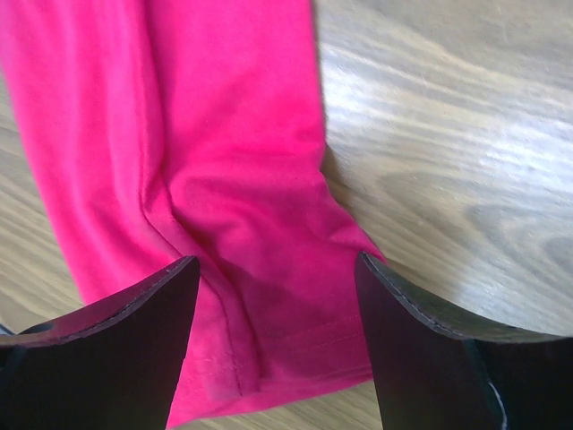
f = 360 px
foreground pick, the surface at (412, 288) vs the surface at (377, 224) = the surface at (412, 288)
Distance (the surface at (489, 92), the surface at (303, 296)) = 4.2 inches
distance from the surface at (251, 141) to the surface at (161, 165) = 1.7 inches
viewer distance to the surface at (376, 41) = 5.5 inches
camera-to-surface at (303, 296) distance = 6.0 inches
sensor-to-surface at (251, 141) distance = 5.9 inches
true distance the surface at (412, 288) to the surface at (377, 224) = 2.0 inches
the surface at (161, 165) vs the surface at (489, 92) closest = the surface at (489, 92)
